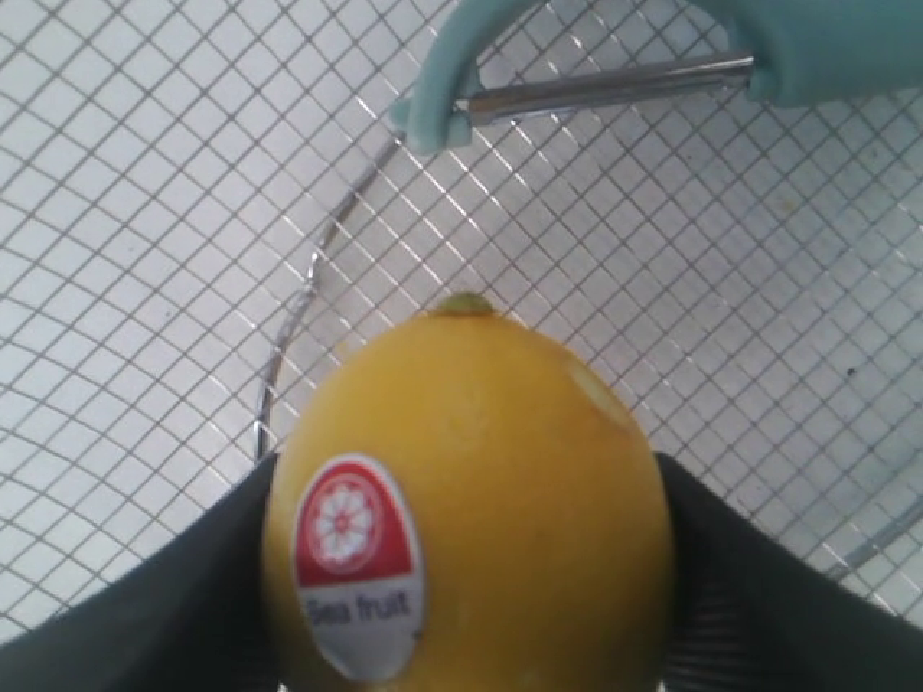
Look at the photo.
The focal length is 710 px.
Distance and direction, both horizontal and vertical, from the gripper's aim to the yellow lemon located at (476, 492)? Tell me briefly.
Just 0 mm right and 26 mm up.
